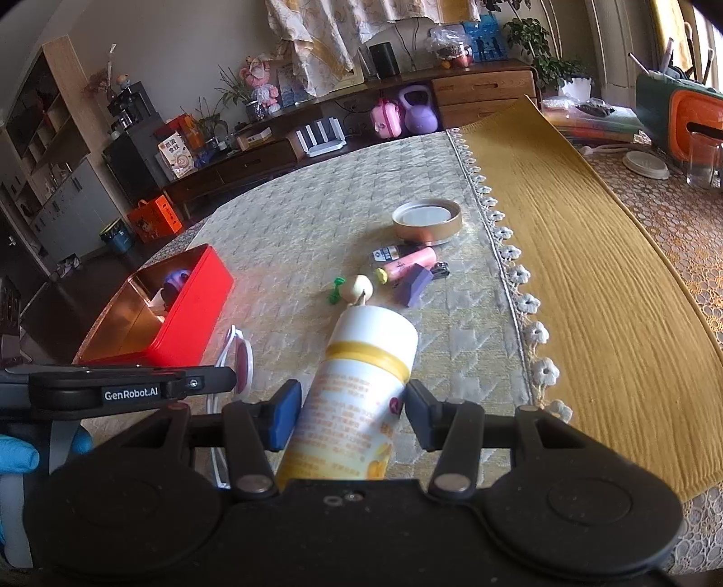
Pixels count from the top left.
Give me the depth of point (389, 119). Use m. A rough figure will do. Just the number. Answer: 1.51
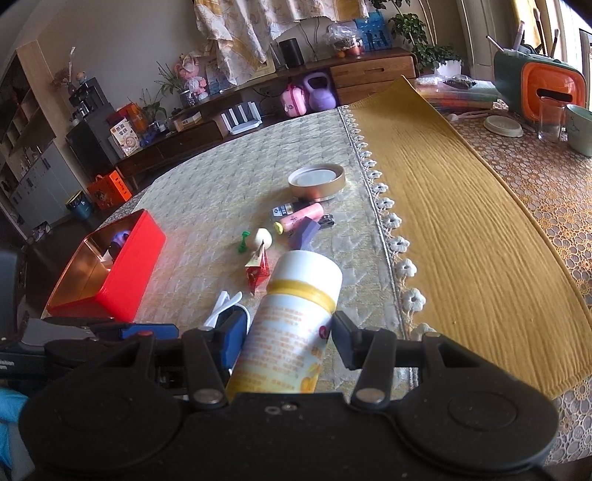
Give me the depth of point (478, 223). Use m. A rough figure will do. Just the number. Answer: 0.24
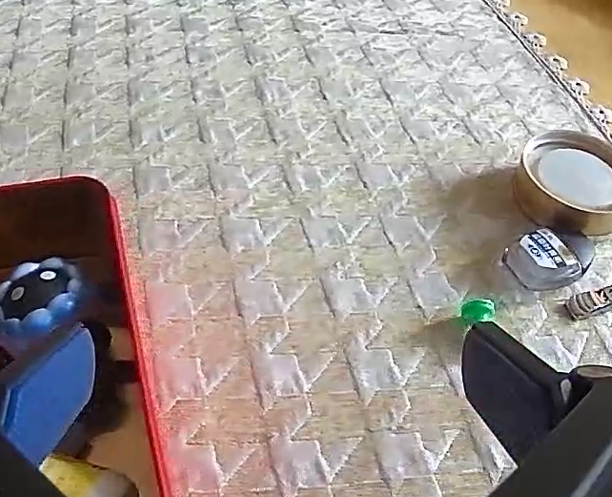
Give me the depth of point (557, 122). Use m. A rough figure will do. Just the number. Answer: 0.47
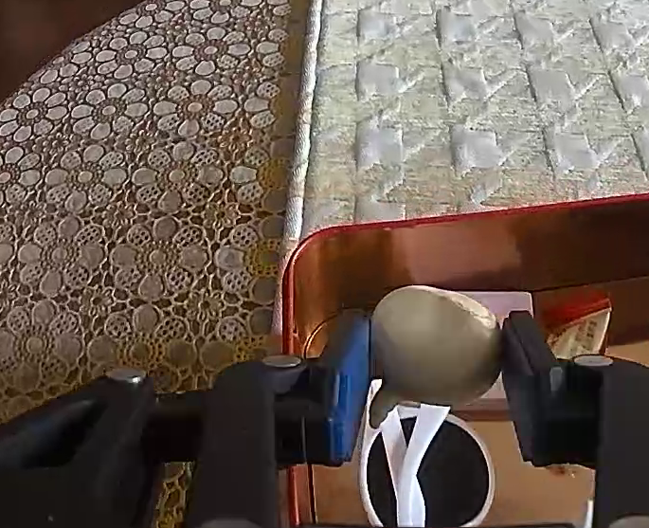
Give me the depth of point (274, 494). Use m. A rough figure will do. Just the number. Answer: 0.07
